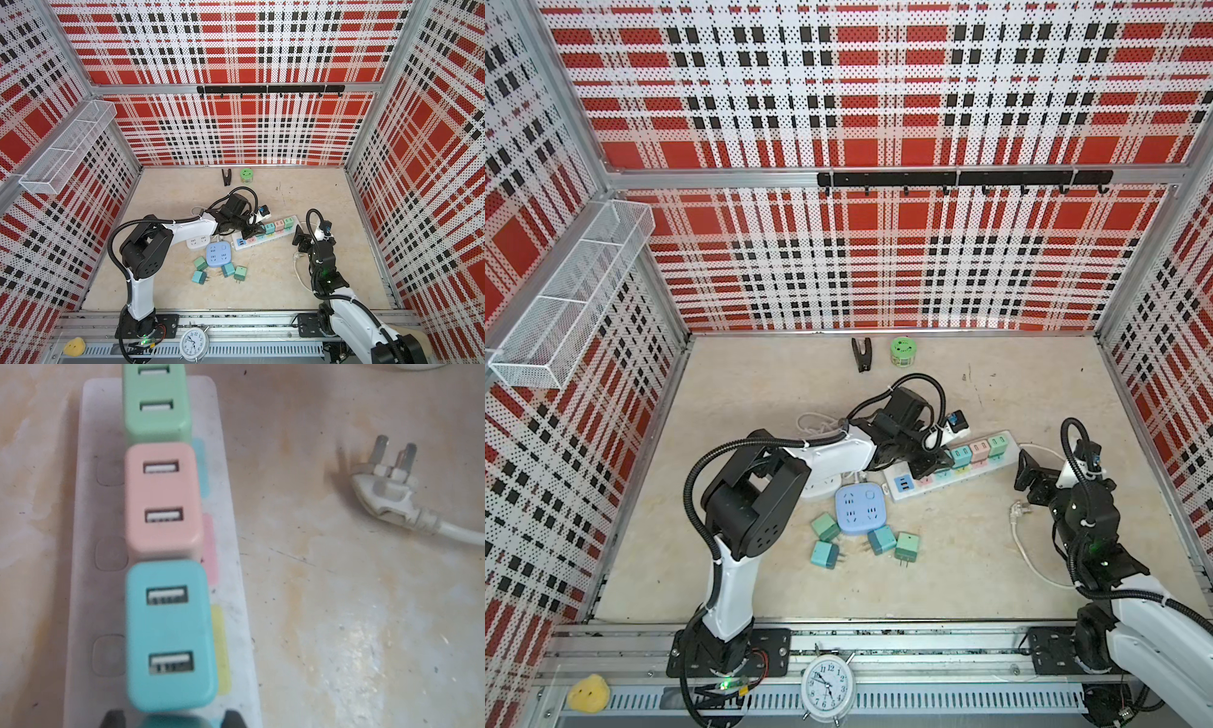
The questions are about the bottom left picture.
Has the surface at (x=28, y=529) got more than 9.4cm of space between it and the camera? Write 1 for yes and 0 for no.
1
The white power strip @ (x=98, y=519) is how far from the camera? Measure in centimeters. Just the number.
14.3
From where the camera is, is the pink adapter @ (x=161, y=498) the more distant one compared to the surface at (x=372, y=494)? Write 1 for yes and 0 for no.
0
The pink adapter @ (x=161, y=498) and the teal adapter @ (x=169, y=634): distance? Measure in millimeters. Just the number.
41
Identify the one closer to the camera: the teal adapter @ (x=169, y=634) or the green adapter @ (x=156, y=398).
teal adapter
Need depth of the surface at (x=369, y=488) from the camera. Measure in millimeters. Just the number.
202
